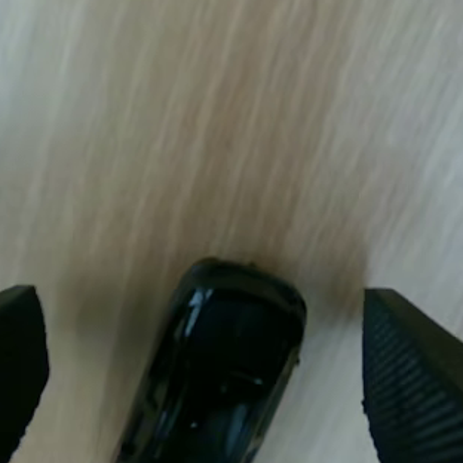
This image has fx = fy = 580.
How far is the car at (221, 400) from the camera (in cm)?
11.7
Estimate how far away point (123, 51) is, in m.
0.117
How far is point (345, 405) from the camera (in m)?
0.136
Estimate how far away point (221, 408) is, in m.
0.112
